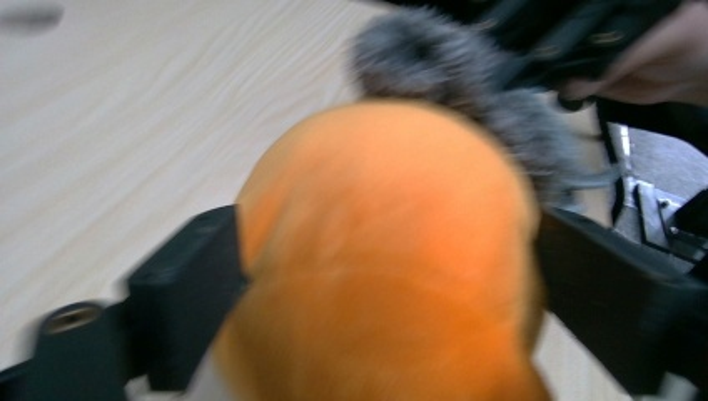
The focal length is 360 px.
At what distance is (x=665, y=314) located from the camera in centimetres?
6.0

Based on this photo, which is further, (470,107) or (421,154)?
(470,107)

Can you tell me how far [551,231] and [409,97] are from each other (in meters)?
0.07

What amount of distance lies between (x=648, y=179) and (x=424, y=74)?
1625 mm

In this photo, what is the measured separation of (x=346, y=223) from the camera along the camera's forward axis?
0.319 ft

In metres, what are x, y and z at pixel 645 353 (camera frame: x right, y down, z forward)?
(0.051, 0.027, 0.063)

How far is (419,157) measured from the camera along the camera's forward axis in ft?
0.35

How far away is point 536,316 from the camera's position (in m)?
0.09

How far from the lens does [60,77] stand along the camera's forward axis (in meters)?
0.28

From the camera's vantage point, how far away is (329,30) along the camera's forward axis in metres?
0.39

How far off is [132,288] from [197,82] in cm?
27.7

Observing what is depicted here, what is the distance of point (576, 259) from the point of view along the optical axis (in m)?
0.08

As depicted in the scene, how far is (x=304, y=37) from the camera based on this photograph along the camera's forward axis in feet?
1.21

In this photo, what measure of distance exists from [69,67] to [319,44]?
21.4 centimetres

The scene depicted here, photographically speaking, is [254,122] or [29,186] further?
[254,122]

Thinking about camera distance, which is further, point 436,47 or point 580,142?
point 580,142

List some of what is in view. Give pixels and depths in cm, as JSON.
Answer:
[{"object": "ball", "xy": [384, 251], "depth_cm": 8.3}]

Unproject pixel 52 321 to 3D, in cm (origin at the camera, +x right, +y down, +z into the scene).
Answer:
(-4.9, 2.0, 5.8)
